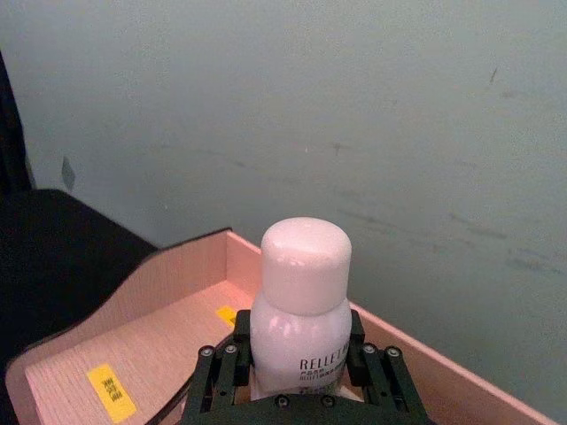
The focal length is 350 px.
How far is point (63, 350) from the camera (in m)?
0.253
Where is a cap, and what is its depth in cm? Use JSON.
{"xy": [306, 261], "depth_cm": 11.6}
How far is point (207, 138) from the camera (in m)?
0.415
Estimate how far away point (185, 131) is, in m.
0.437
